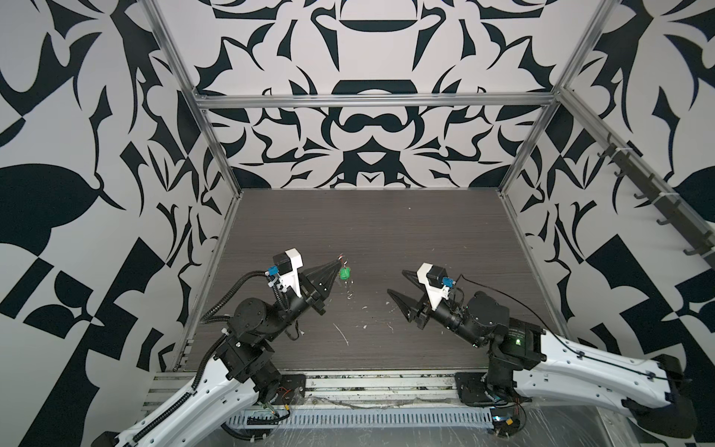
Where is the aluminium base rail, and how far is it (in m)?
(381, 390), 0.758 m
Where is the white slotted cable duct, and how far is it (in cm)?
(448, 417), 71.6 cm
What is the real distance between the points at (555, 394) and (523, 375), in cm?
6.3
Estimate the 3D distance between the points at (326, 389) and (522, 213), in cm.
98.8
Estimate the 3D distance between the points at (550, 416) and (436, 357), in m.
0.297
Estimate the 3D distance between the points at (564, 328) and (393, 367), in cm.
57.5
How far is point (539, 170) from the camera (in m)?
1.045
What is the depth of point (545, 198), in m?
1.012
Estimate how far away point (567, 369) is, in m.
0.481
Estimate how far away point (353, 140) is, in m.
1.096
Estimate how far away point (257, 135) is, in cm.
107.5
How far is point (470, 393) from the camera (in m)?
0.738
